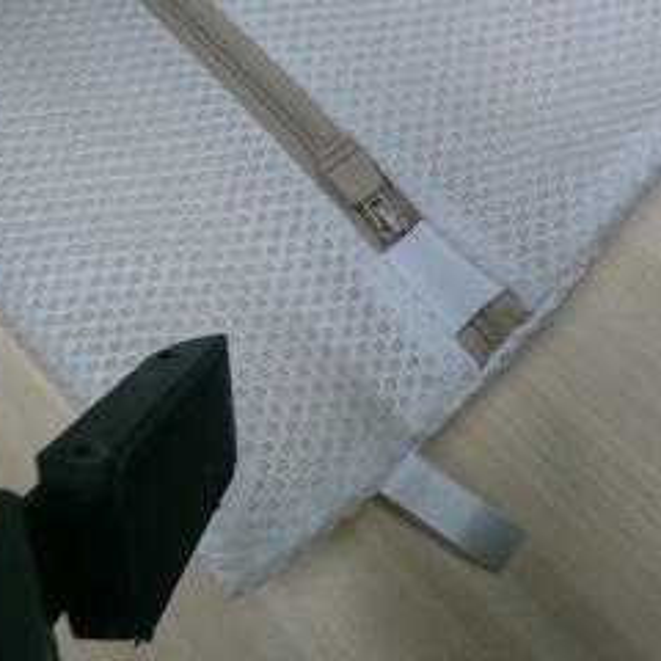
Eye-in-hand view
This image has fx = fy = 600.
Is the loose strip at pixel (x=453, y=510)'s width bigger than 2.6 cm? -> Nope
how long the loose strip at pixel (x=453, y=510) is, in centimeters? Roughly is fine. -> 3 cm
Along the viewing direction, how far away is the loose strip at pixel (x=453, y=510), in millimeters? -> 129 mm
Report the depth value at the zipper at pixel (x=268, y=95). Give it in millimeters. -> 149 mm
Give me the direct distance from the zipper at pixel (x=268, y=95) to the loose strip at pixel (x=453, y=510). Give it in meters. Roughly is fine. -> 0.11 m
